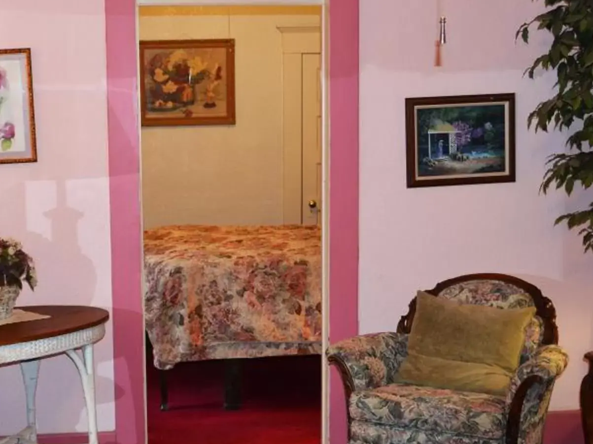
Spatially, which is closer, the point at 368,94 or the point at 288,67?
the point at 368,94

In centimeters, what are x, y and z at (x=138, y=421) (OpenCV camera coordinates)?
(-71, 90, 492)

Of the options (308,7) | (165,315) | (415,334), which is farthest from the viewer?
(308,7)

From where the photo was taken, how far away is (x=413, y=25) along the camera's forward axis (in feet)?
16.6

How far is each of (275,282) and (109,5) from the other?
70.5 inches

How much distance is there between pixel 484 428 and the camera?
410 cm

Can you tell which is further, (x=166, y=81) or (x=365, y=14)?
(x=166, y=81)

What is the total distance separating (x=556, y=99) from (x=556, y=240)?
77 centimetres

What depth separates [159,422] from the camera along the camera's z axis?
5.67 meters

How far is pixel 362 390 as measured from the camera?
4.34 metres

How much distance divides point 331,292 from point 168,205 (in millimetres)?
3801

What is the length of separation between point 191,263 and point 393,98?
4.75 feet

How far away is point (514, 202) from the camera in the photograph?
5.21 m

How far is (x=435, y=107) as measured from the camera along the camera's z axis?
5.09 metres

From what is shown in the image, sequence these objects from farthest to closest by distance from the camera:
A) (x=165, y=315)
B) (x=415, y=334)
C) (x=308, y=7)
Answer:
(x=308, y=7) → (x=165, y=315) → (x=415, y=334)

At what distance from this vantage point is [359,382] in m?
4.35

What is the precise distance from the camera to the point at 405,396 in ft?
14.0

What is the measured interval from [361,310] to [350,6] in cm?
137

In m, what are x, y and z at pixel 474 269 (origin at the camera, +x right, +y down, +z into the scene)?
(0.81, 0.22, 5.19)

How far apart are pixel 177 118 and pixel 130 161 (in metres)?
3.78

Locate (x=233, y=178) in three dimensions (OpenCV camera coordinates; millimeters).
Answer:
(-502, -343, 8722)

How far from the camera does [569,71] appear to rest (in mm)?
4763

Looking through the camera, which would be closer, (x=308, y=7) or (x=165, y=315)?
(x=165, y=315)
